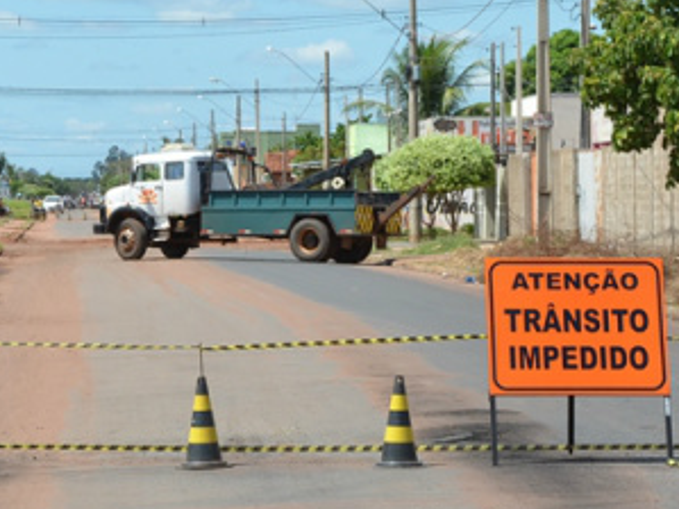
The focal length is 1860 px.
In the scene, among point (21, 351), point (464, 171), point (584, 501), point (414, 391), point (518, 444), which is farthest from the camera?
point (464, 171)

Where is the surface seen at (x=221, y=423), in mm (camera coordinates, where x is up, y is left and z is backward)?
(-1291, 902, -14278)

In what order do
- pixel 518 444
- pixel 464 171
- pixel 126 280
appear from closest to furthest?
pixel 518 444 < pixel 126 280 < pixel 464 171

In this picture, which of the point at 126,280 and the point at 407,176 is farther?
the point at 407,176

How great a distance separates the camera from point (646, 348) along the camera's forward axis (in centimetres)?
1249

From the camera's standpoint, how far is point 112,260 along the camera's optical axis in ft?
153

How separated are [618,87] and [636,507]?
57.1 ft

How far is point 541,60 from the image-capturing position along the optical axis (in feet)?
115

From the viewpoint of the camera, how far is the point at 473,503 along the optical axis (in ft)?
34.7

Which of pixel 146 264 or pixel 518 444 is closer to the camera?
pixel 518 444

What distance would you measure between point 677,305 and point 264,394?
12.2 m

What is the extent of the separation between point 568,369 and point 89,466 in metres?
3.23

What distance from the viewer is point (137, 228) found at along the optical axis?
4636 centimetres

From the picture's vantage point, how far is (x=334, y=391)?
1618 cm

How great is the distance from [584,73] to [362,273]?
11404 mm

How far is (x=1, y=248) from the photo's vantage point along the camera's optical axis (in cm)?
5374

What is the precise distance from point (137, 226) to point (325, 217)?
4.95 metres

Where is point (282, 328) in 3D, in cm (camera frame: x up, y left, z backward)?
(-90, 69, -2282)

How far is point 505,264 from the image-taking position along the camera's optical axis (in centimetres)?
1247

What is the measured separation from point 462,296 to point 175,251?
1730cm

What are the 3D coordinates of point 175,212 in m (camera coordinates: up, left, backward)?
(1.05, 4.07, -46.34)

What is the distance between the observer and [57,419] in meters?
14.8

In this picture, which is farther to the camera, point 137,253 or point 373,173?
point 373,173
